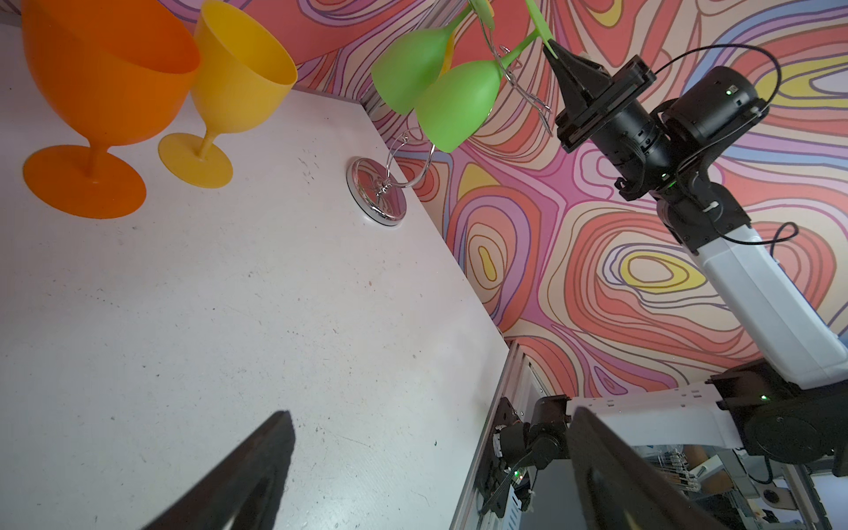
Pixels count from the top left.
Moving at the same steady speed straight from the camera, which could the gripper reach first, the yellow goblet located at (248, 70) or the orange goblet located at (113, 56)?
The orange goblet
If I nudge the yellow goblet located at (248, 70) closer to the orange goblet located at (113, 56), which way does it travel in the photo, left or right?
Left
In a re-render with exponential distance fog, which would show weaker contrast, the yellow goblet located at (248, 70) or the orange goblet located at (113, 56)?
The yellow goblet
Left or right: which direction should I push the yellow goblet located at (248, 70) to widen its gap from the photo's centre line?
Left
